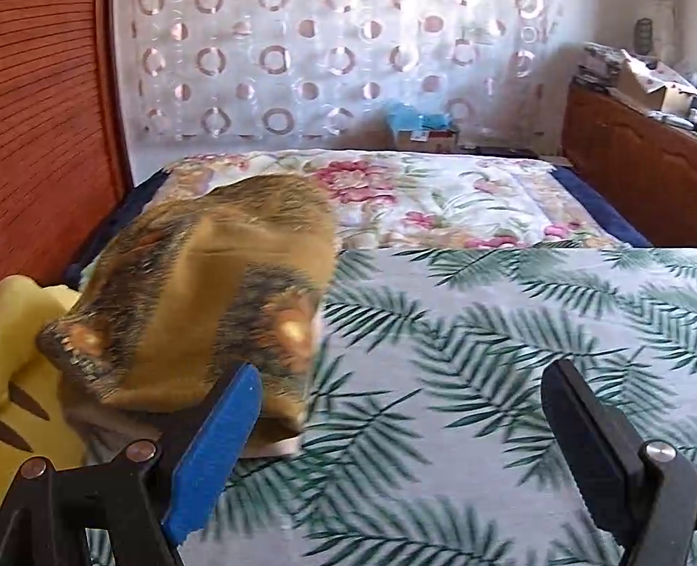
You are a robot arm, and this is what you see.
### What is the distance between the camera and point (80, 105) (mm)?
852mm

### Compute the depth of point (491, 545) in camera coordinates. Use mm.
184mm

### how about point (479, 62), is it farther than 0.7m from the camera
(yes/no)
Yes

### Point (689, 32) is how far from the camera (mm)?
1224mm

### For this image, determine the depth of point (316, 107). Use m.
1.903m

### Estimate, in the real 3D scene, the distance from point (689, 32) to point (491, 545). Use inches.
89.5in

